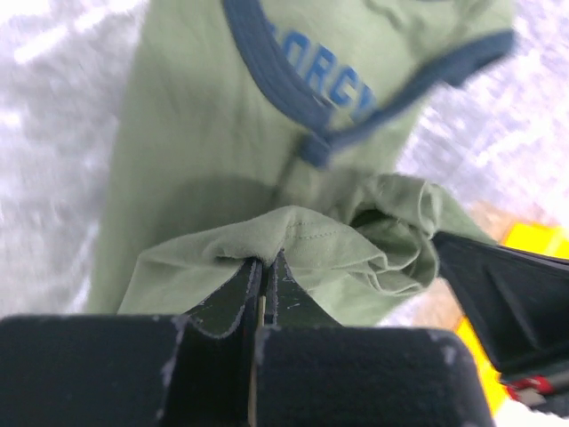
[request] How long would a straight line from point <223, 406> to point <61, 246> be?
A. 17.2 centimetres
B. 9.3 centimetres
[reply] A
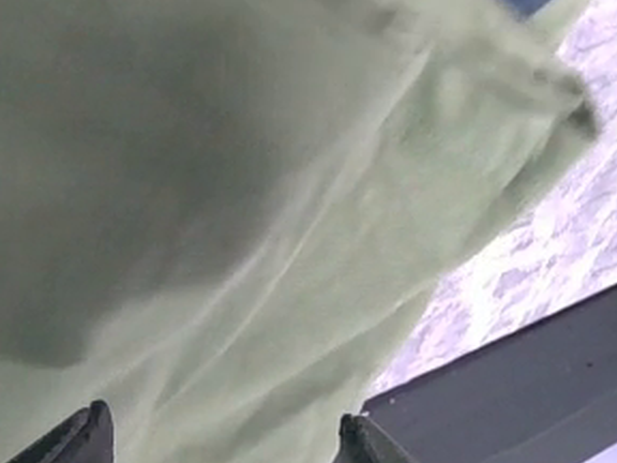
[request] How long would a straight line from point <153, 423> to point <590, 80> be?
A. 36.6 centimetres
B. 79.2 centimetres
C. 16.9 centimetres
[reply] C
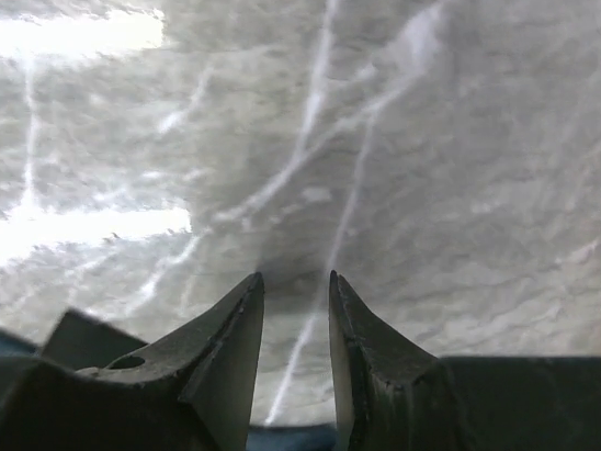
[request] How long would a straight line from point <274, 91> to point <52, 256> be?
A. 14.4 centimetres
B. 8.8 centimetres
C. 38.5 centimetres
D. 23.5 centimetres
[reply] B
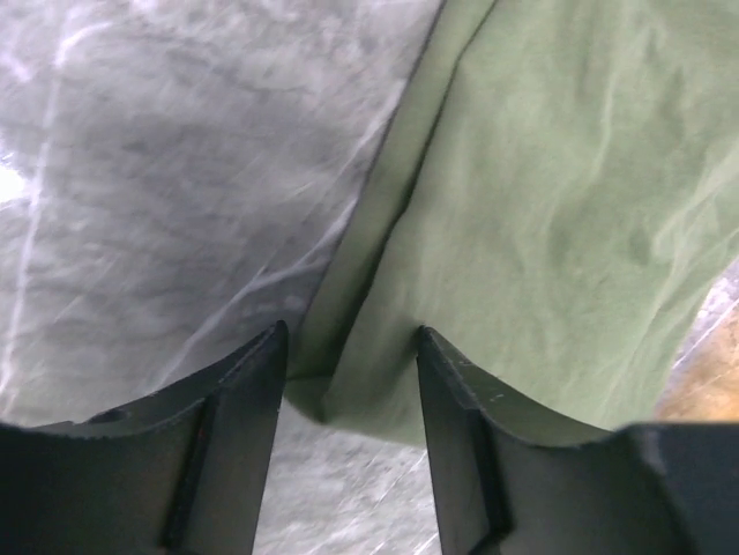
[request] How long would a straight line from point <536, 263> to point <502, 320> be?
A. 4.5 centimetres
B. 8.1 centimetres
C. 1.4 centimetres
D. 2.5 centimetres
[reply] D
